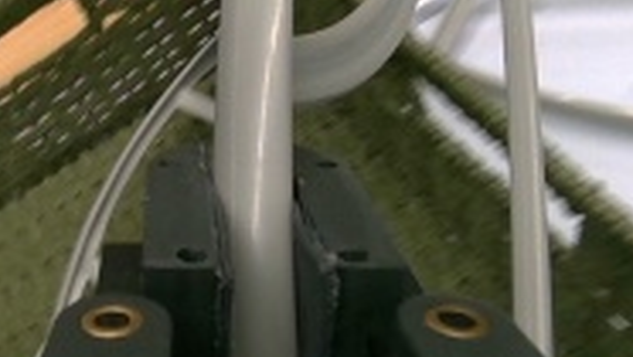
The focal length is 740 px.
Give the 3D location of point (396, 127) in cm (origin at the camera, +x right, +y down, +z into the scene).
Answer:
(3.2, -2.2, 32.3)

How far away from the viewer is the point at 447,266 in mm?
331

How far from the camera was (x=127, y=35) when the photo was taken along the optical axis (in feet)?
1.201

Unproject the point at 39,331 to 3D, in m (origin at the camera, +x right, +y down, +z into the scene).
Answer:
(-0.133, 0.075, 0.339)

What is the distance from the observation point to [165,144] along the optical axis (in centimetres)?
38.7

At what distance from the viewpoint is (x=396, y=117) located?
31.7cm

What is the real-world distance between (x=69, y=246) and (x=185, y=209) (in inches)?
11.62

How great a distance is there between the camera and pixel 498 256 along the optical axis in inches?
12.25

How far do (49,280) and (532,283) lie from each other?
0.829ft

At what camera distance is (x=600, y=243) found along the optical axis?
0.754 feet

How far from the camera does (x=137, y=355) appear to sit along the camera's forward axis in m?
0.066

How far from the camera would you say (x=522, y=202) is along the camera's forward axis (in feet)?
0.608

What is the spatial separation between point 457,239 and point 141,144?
15.7 cm

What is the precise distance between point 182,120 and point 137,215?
60mm

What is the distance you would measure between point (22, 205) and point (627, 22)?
0.322 m

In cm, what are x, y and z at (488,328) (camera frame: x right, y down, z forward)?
(1.6, 1.4, 7.6)

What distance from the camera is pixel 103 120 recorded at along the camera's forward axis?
38.7 cm

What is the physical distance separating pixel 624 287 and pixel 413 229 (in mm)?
117
